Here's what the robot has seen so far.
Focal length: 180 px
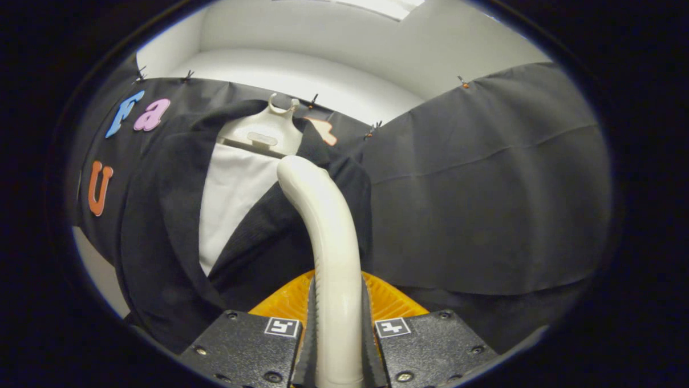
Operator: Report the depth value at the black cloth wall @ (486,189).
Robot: 13.2 inches
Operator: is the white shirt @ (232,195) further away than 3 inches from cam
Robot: yes
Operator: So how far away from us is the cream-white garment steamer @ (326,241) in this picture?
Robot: 4.5 inches
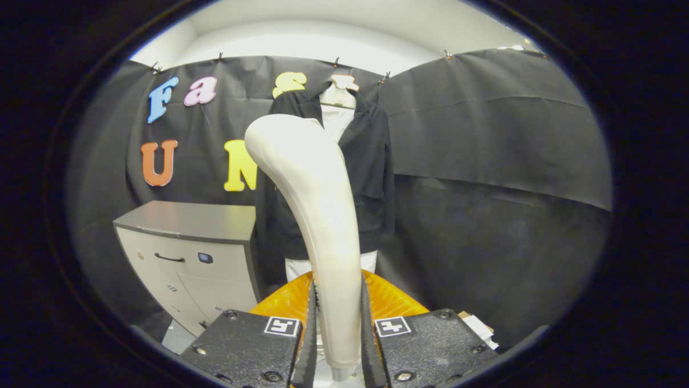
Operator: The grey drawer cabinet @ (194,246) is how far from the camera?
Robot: 13.5 inches
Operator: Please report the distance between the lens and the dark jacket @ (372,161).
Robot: 23.4 inches
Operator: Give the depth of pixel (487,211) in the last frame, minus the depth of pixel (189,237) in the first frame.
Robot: 14.9 inches
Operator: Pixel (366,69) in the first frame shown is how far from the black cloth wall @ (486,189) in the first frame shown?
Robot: 91.8 inches
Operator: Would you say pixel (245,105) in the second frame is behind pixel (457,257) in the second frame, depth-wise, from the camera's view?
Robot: yes
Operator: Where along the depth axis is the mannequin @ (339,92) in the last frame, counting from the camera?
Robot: 21.6 inches
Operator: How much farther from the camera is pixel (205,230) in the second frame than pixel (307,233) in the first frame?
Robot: 6.9 inches
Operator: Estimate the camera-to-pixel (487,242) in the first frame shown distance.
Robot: 11.6 inches
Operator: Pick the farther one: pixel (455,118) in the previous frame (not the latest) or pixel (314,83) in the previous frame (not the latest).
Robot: pixel (314,83) in the previous frame (not the latest)
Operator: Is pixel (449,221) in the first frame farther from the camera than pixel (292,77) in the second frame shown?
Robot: no
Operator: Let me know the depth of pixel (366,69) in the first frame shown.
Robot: 71.1 inches
